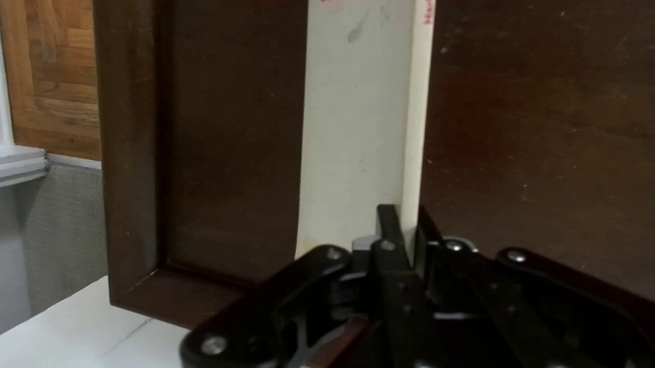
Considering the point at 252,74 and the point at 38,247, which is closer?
the point at 252,74

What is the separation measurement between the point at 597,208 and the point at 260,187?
0.691ft

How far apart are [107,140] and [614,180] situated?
0.316 metres

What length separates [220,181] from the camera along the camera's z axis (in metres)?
0.279

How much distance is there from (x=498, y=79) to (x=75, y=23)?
1.262 metres

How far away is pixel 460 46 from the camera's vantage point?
0.212 meters

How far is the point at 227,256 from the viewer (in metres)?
0.296

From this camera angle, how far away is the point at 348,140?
0.680 ft

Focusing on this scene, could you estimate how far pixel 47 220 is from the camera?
129.2 centimetres

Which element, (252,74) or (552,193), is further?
(252,74)

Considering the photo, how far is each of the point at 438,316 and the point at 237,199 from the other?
20.9cm

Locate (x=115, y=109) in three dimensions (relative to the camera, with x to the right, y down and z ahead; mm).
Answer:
(-146, -52, 257)

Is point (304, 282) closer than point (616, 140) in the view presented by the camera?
Yes

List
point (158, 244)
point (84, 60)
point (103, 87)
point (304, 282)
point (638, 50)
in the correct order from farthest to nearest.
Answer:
point (84, 60), point (158, 244), point (103, 87), point (638, 50), point (304, 282)

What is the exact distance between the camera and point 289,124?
0.829 feet

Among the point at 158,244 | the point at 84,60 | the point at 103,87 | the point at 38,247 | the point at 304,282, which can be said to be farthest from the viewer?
the point at 38,247

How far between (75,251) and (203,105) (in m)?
1.318

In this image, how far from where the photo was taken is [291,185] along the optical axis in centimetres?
26.4

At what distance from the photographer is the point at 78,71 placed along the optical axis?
1121 millimetres

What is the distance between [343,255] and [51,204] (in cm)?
148.4

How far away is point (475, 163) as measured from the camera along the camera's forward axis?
22.6 centimetres

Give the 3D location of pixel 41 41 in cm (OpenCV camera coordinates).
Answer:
(-86.9, -43.8, 113.6)

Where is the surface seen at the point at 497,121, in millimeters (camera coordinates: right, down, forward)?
(97, -37, 216)
